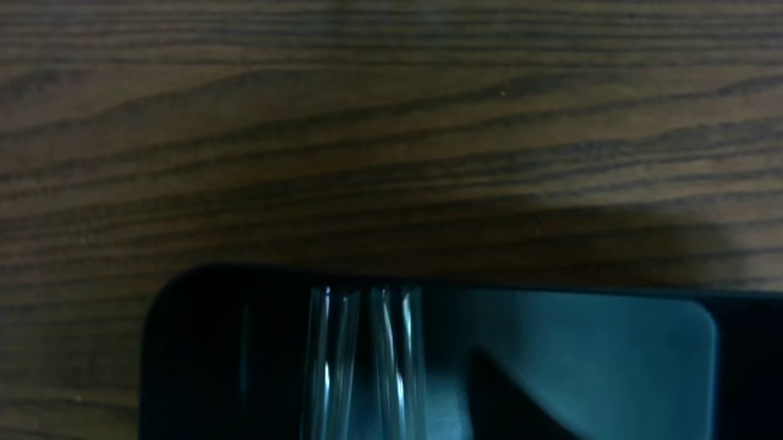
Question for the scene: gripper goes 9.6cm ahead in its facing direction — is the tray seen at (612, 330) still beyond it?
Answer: no
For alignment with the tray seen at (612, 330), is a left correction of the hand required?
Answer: no
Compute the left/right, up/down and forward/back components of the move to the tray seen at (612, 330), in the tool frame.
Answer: 8.0cm to the right; 2.2cm down; 4.0cm forward
